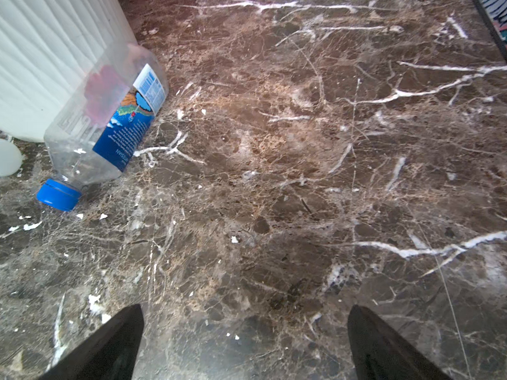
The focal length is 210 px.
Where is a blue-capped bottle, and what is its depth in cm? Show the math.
Pixel: (93, 136)
Opposite edges: (45, 203), (155, 56)
Apparent size = √((155 − 45)² + (203 − 56)²) = 184 px
True size ≈ 17.7 cm
Distance = focal length × true size / apparent size = 210 × 17.7 / 184 = 20.2 cm
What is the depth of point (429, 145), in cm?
22.4
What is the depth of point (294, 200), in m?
0.22
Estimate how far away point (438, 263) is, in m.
0.19
